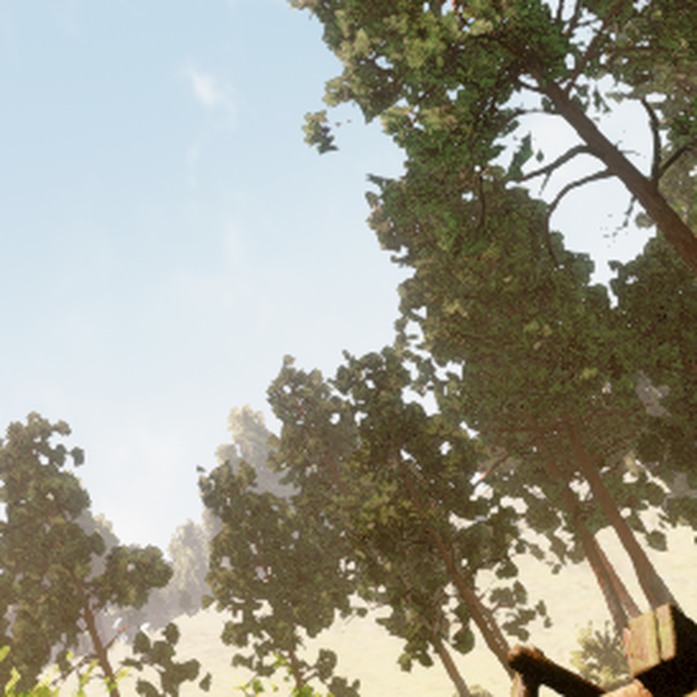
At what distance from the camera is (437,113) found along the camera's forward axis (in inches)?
1515

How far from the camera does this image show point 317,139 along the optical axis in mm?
43553

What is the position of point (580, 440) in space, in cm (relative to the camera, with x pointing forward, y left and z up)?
(4783, -1209, -490)

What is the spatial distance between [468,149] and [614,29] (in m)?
32.8

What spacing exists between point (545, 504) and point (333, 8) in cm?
3318

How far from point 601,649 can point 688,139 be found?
43.6 metres

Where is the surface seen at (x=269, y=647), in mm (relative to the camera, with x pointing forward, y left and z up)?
(49047, 5149, -17636)

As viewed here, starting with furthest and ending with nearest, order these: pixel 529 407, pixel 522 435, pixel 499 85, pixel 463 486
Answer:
pixel 522 435 → pixel 529 407 → pixel 463 486 → pixel 499 85

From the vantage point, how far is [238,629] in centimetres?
4813

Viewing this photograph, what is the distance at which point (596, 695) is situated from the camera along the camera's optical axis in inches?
200

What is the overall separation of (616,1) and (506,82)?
7360 millimetres

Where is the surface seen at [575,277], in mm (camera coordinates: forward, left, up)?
(46524, -11617, 3970)

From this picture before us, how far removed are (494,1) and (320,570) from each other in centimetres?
3309

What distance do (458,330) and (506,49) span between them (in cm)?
1555

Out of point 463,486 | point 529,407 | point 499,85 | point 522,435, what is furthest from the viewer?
point 522,435

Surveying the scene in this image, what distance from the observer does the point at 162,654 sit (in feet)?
158

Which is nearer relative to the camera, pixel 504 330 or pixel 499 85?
pixel 499 85

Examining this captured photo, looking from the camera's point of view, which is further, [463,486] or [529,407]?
[529,407]

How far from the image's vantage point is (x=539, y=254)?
1886 inches

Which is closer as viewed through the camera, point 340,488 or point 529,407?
point 529,407

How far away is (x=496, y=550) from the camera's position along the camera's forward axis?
4346 cm

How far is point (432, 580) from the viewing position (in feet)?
128

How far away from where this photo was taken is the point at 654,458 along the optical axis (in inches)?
1754
